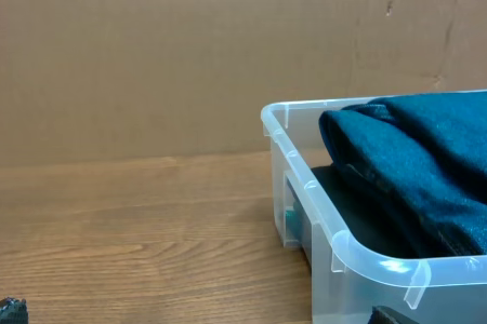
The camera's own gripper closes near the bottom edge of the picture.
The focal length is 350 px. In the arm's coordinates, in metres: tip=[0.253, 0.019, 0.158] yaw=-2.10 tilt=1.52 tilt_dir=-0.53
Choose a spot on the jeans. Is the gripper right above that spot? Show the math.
Jeans: at (453, 162)
Where the gripper would land: below the image
Gap right in the image ≈ 0.174 m
Gap up in the image ≈ 0.150 m
Image right, in the arm's axes = (cos(yaw), sin(yaw)) = (cos(-2.10), sin(-2.10)) = (-0.505, -0.863)
Image up, in the arm's axes = (-sin(yaw), cos(yaw)) = (0.863, -0.505)
Move = gap right × image right + gap up × image up = 0.174 × (-0.505, -0.863) + 0.150 × (0.863, -0.505) = (0.042, -0.226) m
Target = tip + move = (0.253, 0.019) + (0.042, -0.226) = (0.295, -0.207) m
Length of the move = √(0.042² + (-0.226)²) = 0.230 m
Lined up (within 0.02 m)? 0.230 ≥ 0.02, so no
